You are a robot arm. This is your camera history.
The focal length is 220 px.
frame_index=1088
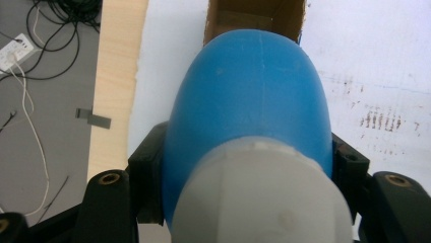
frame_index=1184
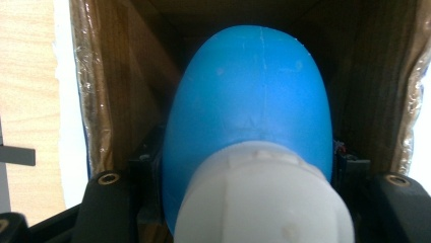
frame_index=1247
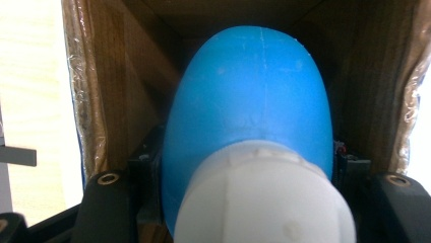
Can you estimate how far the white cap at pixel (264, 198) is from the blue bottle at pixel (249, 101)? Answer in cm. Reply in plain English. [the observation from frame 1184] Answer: The blue bottle at pixel (249, 101) and the white cap at pixel (264, 198) are 3.0 cm apart.
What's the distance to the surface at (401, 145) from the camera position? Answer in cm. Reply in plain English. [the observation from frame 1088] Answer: The z-distance from the camera to the surface at (401, 145) is 40.5 cm.
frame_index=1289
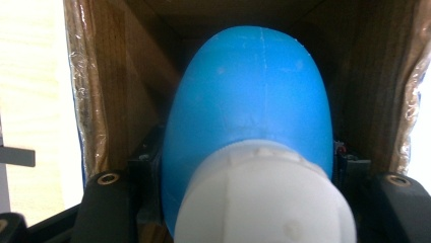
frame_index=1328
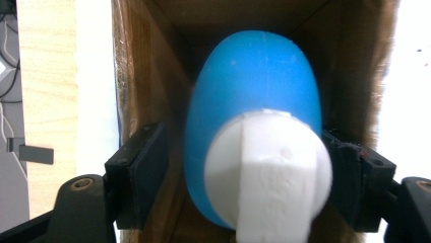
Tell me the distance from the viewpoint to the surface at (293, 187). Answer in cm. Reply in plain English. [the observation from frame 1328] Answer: The surface at (293, 187) lies at roughly 5.2 cm from the camera.
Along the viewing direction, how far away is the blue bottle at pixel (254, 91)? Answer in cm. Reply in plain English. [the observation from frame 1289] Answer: The camera depth at the blue bottle at pixel (254, 91) is 6.8 cm.
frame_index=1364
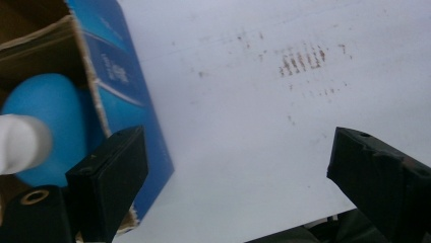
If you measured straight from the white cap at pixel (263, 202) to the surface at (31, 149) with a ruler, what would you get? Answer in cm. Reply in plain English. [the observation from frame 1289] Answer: In the real scene, the white cap at pixel (263, 202) and the surface at (31, 149) are separated by 31.9 cm, point to point.
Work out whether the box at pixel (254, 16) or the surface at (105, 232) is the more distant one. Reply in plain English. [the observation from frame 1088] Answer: Ranking the box at pixel (254, 16) and the surface at (105, 232) by depth, the farther comes out as the box at pixel (254, 16).
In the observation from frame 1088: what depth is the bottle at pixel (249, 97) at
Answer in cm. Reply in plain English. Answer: The distance from the camera to the bottle at pixel (249, 97) is 6.8 cm.
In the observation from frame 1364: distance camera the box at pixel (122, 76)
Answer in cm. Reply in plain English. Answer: Along the camera's viewing axis, the box at pixel (122, 76) is 21.5 cm out.
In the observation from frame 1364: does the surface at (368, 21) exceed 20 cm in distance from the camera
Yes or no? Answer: yes
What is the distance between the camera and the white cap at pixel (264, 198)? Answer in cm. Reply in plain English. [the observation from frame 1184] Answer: The estimated depth of the white cap at pixel (264, 198) from the camera is 5.1 cm.
